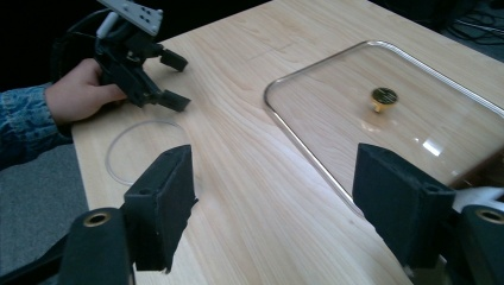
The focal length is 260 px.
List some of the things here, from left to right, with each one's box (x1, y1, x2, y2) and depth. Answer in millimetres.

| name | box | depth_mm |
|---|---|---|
| clear plastic tray | [264, 42, 504, 205] | 334 |
| gold knob | [371, 88, 398, 113] | 328 |

